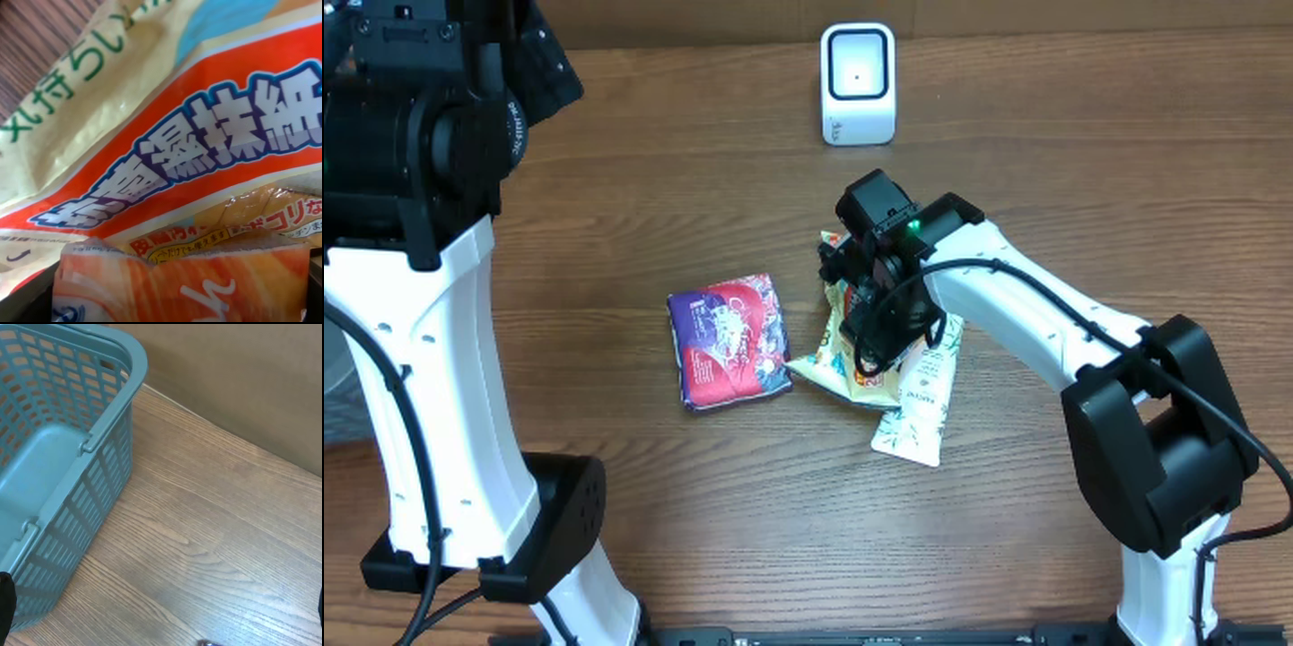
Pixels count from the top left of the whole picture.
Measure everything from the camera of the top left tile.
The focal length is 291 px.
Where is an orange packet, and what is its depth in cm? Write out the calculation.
Position in the image: (188, 282)
Edge pixels: (55, 276), (307, 276)
Size in pixels = 307 − 55 = 252 px
Physical size ≈ 6.3 cm
Depth = focal length × physical size / size in pixels = 291 × 6.3 / 252 = 7.3 cm
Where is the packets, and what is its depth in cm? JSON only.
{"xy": [197, 134], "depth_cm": 7.4}
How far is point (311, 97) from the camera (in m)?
0.063
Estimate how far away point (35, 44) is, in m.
0.114
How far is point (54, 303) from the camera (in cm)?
7.0
